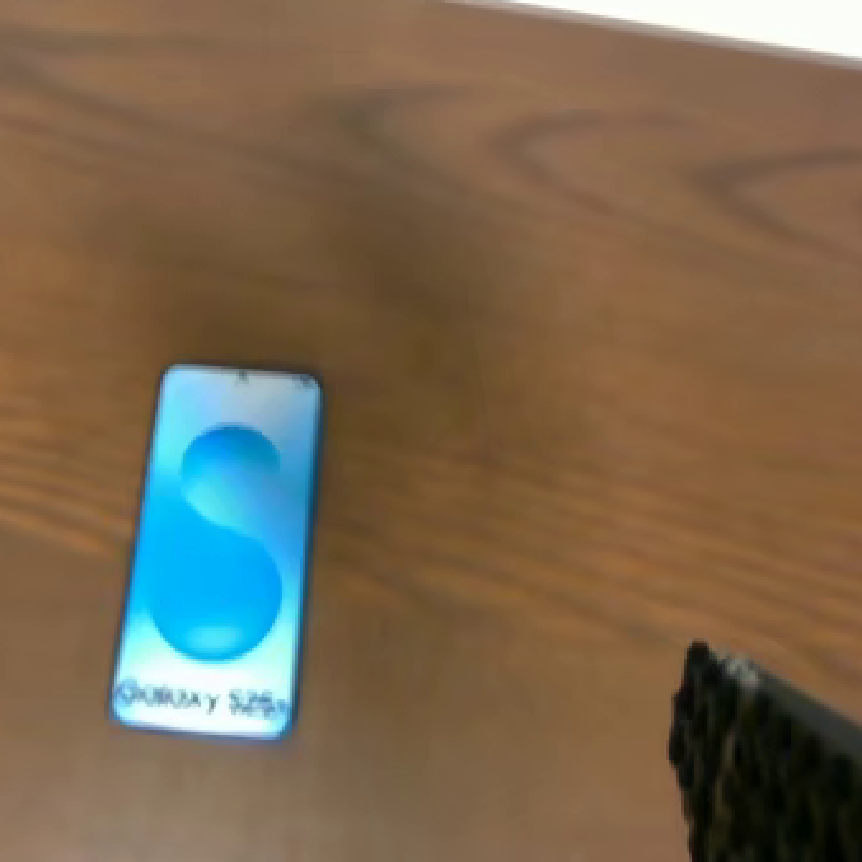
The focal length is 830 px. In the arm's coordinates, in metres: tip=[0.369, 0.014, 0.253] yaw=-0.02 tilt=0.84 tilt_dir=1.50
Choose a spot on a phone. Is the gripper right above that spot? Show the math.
Phone: at (204, 682)
Where the gripper would land: (271, 727)
Offset right in the picture ≈ -0.026 m
Offset up in the picture ≈ 0.016 m
Picture right, in the arm's axes = (cos(yaw), sin(yaw)) = (cos(-0.02), sin(-0.02)) = (1.000, -0.020)
Picture up, in the arm's axes = (-sin(yaw), cos(yaw)) = (0.020, 1.000)
Move = offset right · picture right + offset up · picture up = -0.026 · (1.000, -0.020) + 0.016 · (0.020, 1.000) = (-0.026, 0.017) m
Target = tip + move = (0.369, 0.014) + (-0.026, 0.017) = (0.343, 0.031) m
Distance to move = √((-0.026)² + 0.017²) = 0.031 m
Lined up (within 0.02 m)? 0.031 ≥ 0.02, so no
